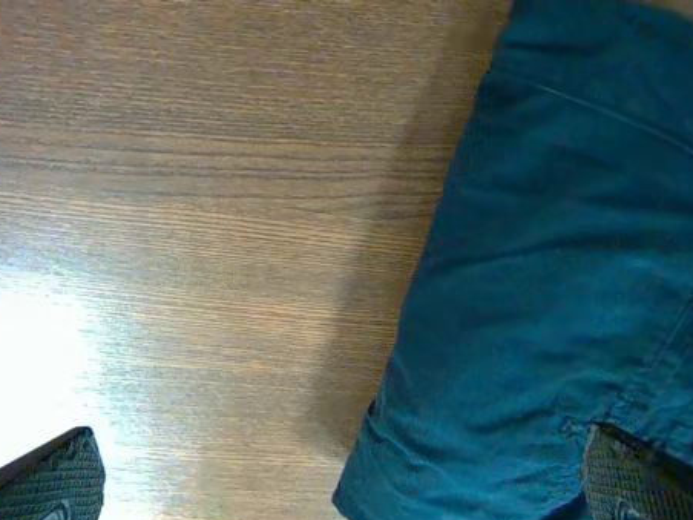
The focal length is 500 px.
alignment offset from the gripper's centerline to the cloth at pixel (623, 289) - 13.3 centimeters to the right, 3.7 centimeters down.
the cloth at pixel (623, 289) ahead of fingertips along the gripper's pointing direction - 14.0 centimeters.
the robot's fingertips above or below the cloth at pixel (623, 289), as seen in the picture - Below.
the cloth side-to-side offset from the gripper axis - 13.3 centimeters to the right.
